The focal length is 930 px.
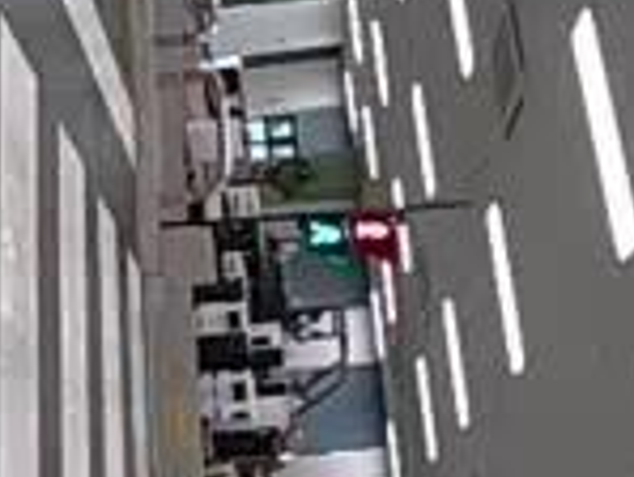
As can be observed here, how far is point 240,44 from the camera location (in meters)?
7.268

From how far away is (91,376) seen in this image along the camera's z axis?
4.649m

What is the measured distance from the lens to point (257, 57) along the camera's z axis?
727.3cm

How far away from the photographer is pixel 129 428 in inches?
218.88

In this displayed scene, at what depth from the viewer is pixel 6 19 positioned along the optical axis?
149.91 inches

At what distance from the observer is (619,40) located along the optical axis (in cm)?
431.1

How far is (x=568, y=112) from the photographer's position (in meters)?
4.860

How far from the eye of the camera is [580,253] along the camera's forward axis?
15.621 feet

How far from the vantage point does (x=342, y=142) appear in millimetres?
7164
